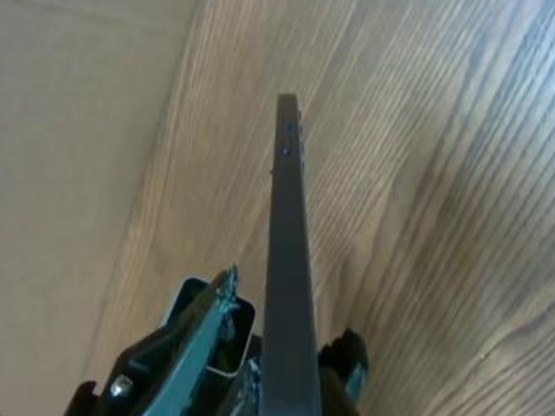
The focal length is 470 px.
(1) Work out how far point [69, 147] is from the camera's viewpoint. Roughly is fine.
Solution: Estimated at 18 inches.
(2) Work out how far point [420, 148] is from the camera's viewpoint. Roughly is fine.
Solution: Estimated at 13 inches.
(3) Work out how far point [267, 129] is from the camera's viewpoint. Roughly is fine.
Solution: Estimated at 16 inches.
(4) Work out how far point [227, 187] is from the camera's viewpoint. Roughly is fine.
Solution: Estimated at 18 inches.
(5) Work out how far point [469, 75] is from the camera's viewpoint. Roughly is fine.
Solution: Estimated at 12 inches.
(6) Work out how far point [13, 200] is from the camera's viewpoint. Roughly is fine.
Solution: Estimated at 18 inches.
